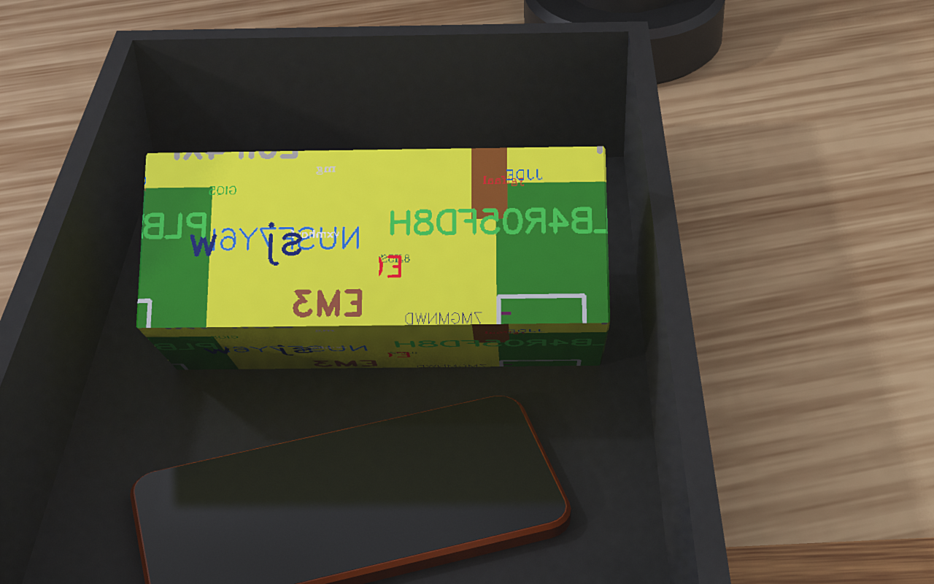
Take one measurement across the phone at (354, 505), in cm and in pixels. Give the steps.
Actual size ≈ 16.0 cm
Opposite edges: (140, 553), (549, 462)
Size in the image = sqrt((549 - 140)^2 + (553 - 462)^2) = 419 px
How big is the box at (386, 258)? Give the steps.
Actual size ≈ 18.3 cm
Opposite edges: (140, 262), (608, 255)
Size in the image = sqrt((608 - 140)^2 + (262 - 255)^2) = 468 px
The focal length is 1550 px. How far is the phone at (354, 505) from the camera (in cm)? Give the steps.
Depth = focal length * actual size / size in the image = 1550 * 16.0 / 419 = 59.2 cm
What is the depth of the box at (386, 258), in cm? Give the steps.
Depth = focal length * actual size / size in the image = 1550 * 18.3 / 468 = 60.6 cm
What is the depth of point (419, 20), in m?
0.916
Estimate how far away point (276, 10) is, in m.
0.932
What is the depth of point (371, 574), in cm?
56.9
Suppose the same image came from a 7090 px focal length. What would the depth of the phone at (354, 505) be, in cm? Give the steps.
Depth = focal length * actual size / size in the image = 7090 * 16.0 / 419 = 270.7 cm
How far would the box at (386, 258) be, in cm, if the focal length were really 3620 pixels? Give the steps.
Depth = focal length * actual size / size in the image = 3620 * 18.3 / 468 = 141.6 cm
